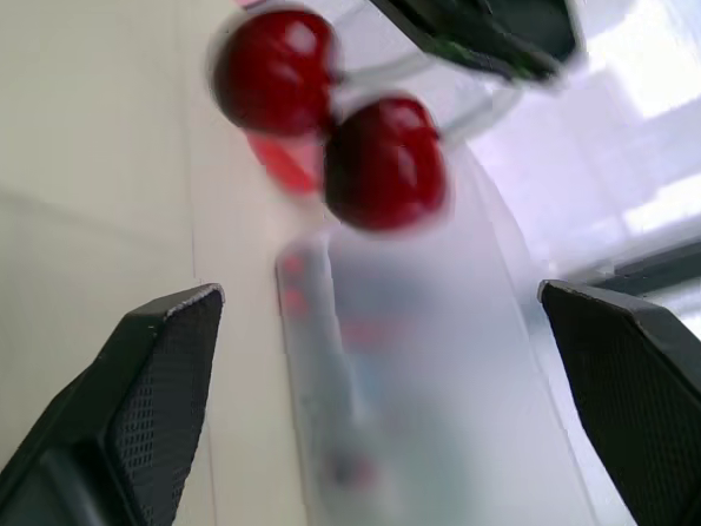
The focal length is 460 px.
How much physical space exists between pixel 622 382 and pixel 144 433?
0.071 meters

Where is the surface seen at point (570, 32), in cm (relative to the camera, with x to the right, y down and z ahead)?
(4.3, -4.5, 9.0)

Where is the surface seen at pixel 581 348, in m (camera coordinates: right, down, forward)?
(0.043, 0.016, 0.086)

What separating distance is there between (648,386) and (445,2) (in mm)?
78

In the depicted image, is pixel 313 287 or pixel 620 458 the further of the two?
pixel 313 287

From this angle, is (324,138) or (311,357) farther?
(311,357)

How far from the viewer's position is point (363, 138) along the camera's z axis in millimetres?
97

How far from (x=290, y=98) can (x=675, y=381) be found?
0.277 ft

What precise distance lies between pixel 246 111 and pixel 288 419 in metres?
0.366

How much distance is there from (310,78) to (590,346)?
2.96 inches

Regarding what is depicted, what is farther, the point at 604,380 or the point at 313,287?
the point at 313,287

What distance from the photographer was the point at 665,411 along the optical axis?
6.3 cm

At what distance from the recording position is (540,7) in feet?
0.288

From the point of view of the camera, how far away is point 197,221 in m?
0.414

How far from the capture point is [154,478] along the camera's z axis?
0.064 metres

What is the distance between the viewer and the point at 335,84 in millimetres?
102

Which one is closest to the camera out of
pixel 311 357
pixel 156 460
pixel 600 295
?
pixel 156 460

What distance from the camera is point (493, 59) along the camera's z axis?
0.304ft

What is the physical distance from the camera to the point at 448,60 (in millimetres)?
103

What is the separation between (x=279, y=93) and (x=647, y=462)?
0.092m

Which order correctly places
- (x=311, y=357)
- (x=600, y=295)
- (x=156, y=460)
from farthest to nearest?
(x=311, y=357) > (x=600, y=295) > (x=156, y=460)

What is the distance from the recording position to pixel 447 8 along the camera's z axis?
92 millimetres

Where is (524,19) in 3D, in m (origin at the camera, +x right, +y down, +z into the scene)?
(0.033, -0.046, 0.087)
